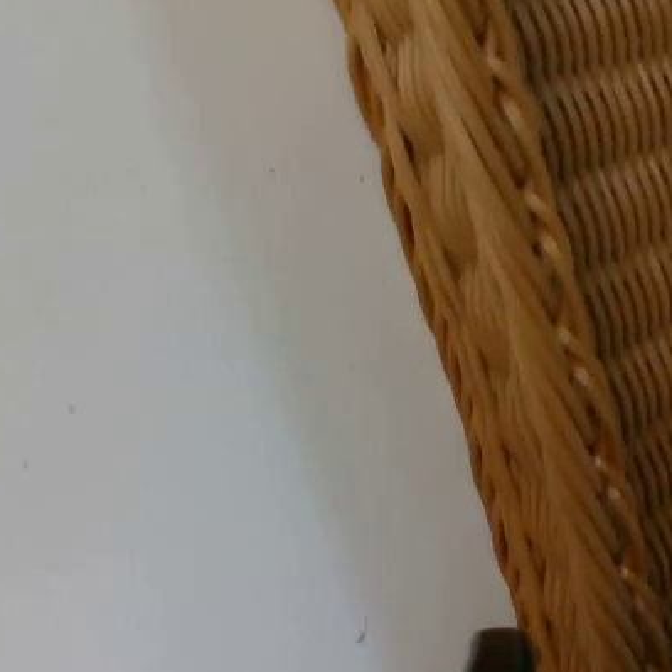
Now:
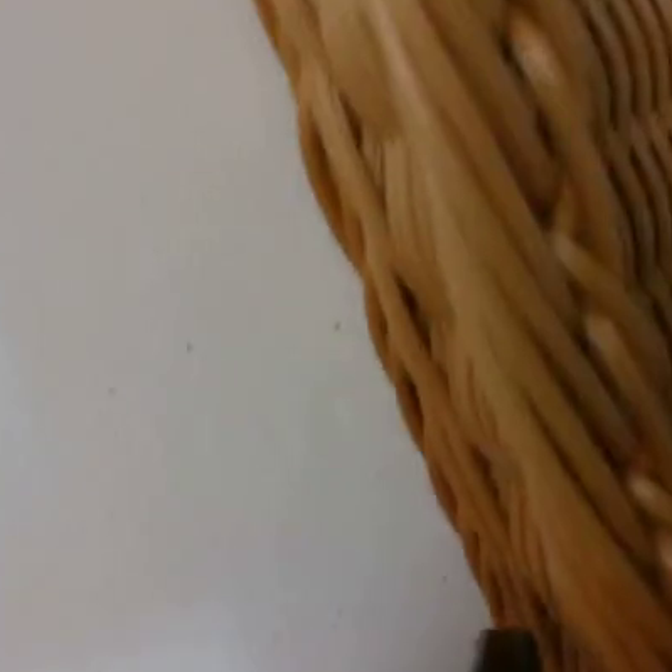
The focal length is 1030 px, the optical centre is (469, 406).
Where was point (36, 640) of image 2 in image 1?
[168, 334]
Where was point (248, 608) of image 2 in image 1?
[291, 352]
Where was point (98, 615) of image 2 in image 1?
[204, 329]
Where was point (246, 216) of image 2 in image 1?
[305, 106]
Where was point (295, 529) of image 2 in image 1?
[323, 309]
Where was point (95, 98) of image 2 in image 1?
[224, 22]
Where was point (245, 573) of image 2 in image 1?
[291, 328]
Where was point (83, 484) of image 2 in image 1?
[201, 247]
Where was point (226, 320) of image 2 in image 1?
[289, 168]
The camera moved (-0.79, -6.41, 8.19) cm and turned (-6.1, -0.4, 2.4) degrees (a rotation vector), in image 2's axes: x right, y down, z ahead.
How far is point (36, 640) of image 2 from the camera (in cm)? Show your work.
Match in image 1: (168, 334)
Lens distortion: small
With the camera's turn undone = (168, 334) rotated by (6.1, 0.4, -2.4) degrees = (167, 236)
Shift in y = 236 - 640 = -404 px
Pixels from centre = 236 - 406 = -170 px
Depth = (focal length × move down - pixels from centre × move ahead) / shift = (1030 × (-6.41) - (-170) × 8.19) / (-404) = (-6602.3 - (-1392.3)) / (-404) = -5210 / (-404) = 12.9 cm
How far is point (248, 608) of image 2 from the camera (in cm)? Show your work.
Match in image 1: (291, 352)
Lens distortion: small
With the camera's turn undone = (291, 352) rotated by (6.1, 0.4, -2.4) degrees = (292, 249)
Shift in y = 249 - 608 = -359 px
Pixels from centre = 249 - 406 = -157 px
Depth = (focal length × move down - pixels from centre × move ahead) / shift = (1030 × (-6.41) - (-157) × 8.19) / (-359) = (-6602.3 - (-1285.83)) / (-359) = -5316.47 / (-359) = 14.8 cm
